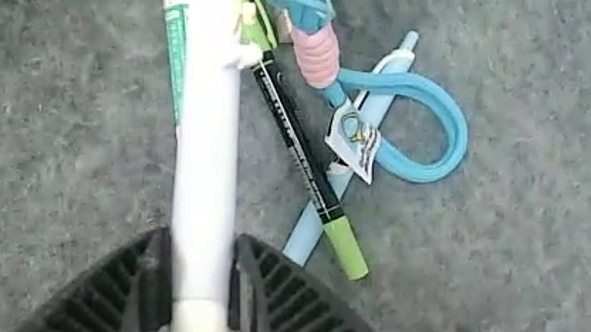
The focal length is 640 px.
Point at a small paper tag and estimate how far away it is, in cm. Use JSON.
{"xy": [353, 136], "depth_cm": 27.5}
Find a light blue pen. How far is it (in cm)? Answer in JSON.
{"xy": [374, 107], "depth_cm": 28.1}
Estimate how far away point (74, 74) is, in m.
0.254
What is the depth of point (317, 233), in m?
0.266
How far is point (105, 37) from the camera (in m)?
0.259
